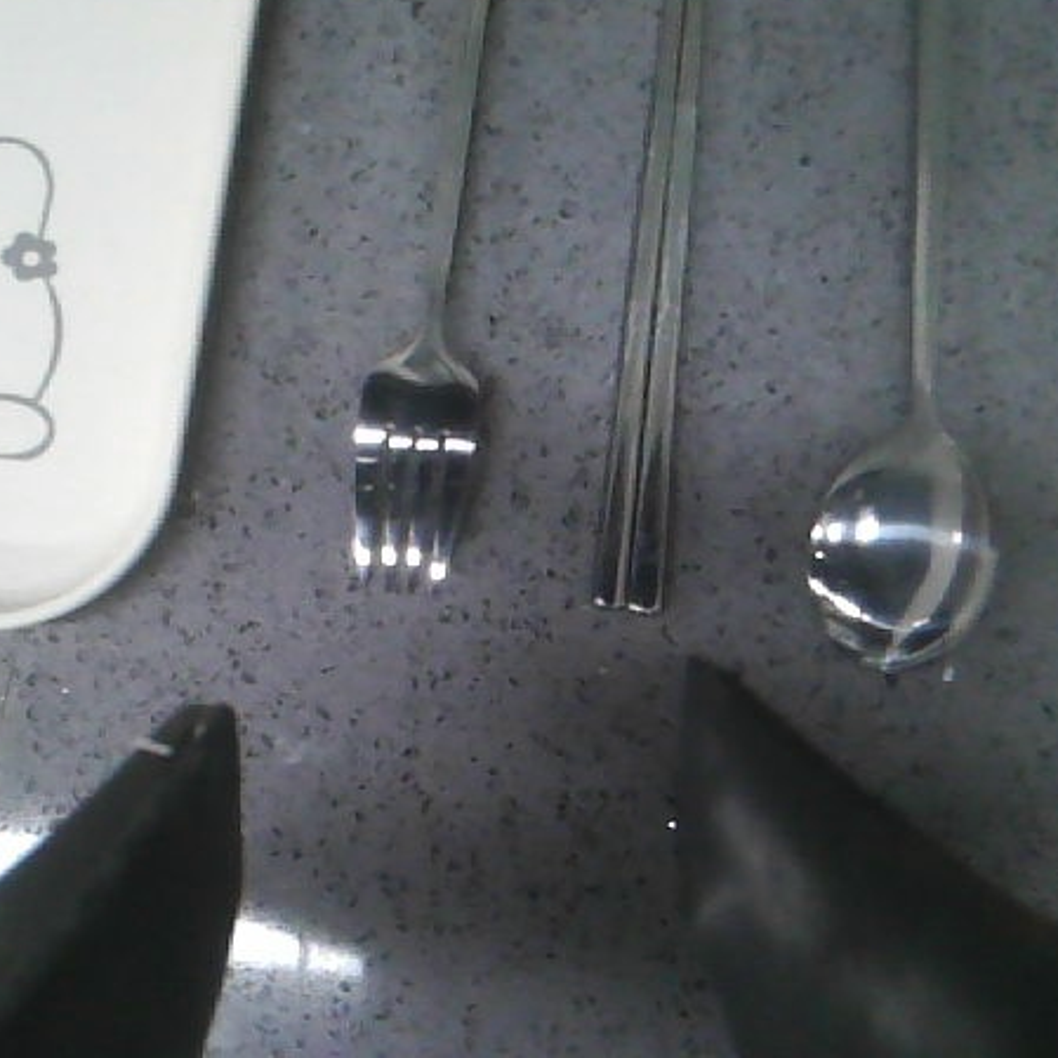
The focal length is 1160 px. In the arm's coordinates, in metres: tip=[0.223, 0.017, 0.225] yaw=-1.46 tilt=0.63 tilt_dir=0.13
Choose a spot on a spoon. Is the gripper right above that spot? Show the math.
Spoon: at (901, 538)
Spot straight below the gripper: (483, 786)
Error right in the picture ≈ 0.087 m
Error up in the picture ≈ 0.048 m
Picture right, in the arm's axes = (cos(yaw), sin(yaw)) = (cos(-1.46), sin(-1.46)) = (0.111, -0.994)
Picture up, in the arm's axes = (-sin(yaw), cos(yaw)) = (0.994, 0.111)
Move = error right * picture right + error up * picture up = 0.087 * (0.111, -0.994) + 0.048 * (0.994, 0.111) = (0.057, -0.081) m
New position = tip + move = (0.223, 0.017) + (0.057, -0.081) = (0.280, -0.064) m
Length of the move = sqrt(0.057^2 + (-0.081)^2) = 0.099 m
Lined up (within 0.02 m)? 0.099 >= 0.02, so no
